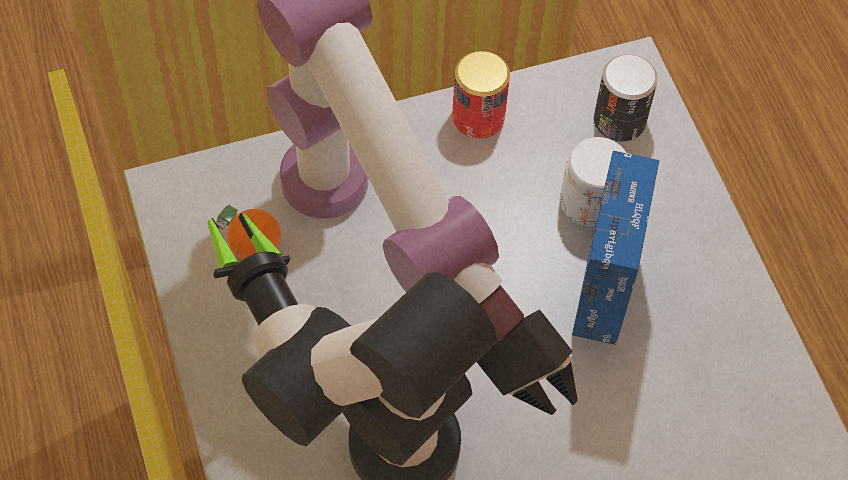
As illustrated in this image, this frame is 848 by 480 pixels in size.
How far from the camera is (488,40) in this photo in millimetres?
2524

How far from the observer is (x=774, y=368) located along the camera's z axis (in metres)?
1.932

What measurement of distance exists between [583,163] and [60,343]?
117.5 centimetres

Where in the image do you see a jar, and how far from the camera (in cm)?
(586, 179), 194.8 cm

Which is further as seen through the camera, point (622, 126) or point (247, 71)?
point (247, 71)

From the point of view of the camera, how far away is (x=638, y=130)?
82.01 inches

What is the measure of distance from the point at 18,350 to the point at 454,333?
4.554 ft

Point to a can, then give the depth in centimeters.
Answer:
(480,94), 200.4 centimeters

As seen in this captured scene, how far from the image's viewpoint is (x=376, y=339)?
5.031ft

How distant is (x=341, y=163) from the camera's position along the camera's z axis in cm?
197.3

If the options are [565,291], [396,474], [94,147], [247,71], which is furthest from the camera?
[94,147]

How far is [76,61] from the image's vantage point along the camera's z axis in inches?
118.90

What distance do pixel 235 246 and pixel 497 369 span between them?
416mm

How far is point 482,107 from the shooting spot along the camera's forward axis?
2.028m

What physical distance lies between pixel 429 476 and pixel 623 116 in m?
0.570

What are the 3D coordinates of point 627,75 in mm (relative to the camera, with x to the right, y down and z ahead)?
(272, -220, 2021)

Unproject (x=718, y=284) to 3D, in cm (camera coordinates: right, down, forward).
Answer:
(38.8, 5.9, 199.1)

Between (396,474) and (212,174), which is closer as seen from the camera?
(396,474)

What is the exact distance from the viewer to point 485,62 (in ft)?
6.651
